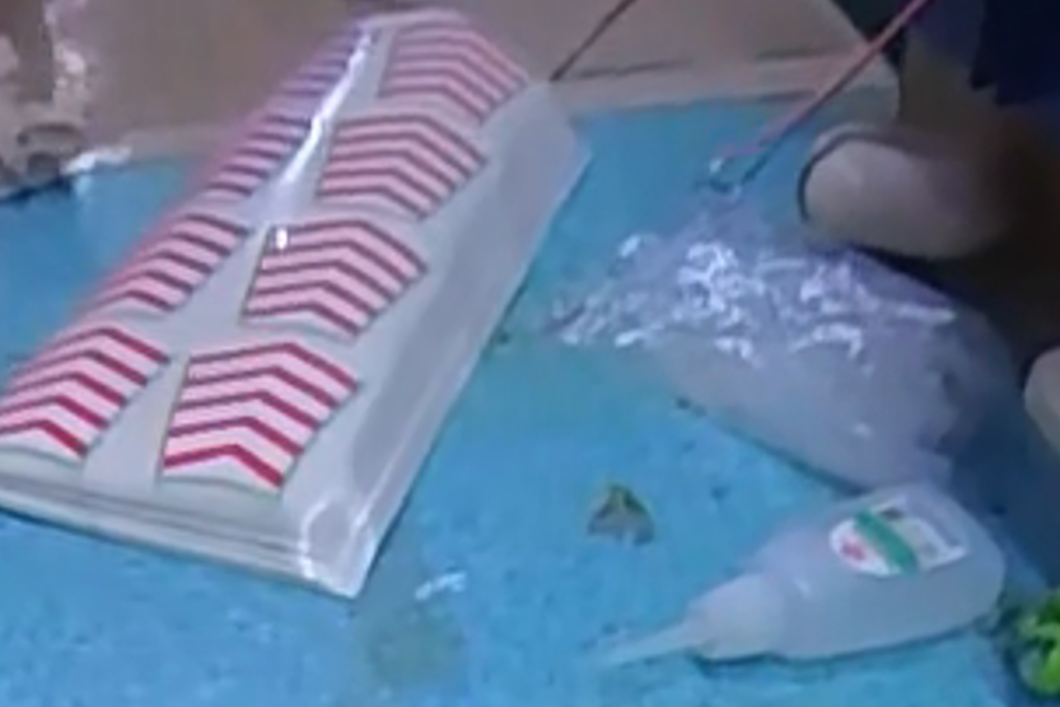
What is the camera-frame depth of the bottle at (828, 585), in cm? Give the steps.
Opposite edges: (600, 657), (1006, 567)
Physical size across the view ≈ 9.0 cm
Size in pixels = √((1006 - 600)² + (657 - 567)²) = 416 px
Focal length ≈ 2030 px
Distance = focal length · physical size / size in pixels = 2030 · 9.0 / 416 = 43.9 cm
